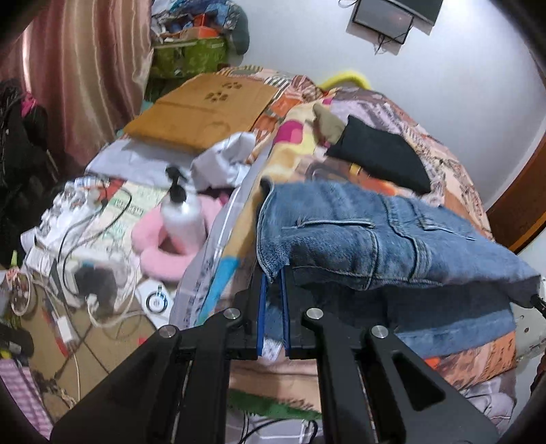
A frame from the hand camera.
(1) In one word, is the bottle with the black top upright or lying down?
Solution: Upright.
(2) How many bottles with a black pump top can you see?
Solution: There is one bottle with a black pump top.
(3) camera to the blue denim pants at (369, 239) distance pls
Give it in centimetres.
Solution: 11.9 cm.
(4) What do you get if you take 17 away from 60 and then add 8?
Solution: Taking 17 from 60 and adding 8 gives 51.
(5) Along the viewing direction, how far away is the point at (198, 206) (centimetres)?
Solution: 30.8 cm.
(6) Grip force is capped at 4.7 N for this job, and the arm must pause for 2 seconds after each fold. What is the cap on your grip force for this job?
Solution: My grip force is capped at 4.7 N.
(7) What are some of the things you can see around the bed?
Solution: I can see blue denim, a folded black cloth, a bottle with a black top, a flat brown item, white cables and a patterned bed cover.
